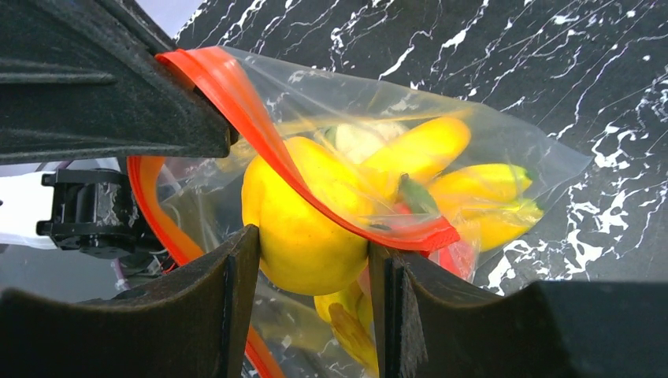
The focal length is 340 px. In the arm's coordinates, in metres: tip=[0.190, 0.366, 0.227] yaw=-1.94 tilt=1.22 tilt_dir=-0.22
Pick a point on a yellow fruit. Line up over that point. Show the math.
Yellow fruit: pixel (313, 253)
Where the gripper would land: (315, 231)
Error right in the picture ≈ 0.005 m
Error up in the picture ≈ -0.011 m
Picture right, in the arm's axes = (cos(yaw), sin(yaw)) = (cos(-1.94), sin(-1.94)) = (-0.361, -0.933)
Picture up, in the arm's axes = (-sin(yaw), cos(yaw)) = (0.933, -0.361)
Move = error right · picture right + error up · picture up = 0.005 · (-0.361, -0.933) + (-0.011) · (0.933, -0.361) = (-0.012, -0.001) m
Target = tip + move = (0.190, 0.366) + (-0.012, -0.001) = (0.178, 0.365) m
Length of the move = √((-0.012)² + (-0.001)²) = 0.012 m
Lined up already (within 0.02 m)? 0.012 < 0.02, so yes
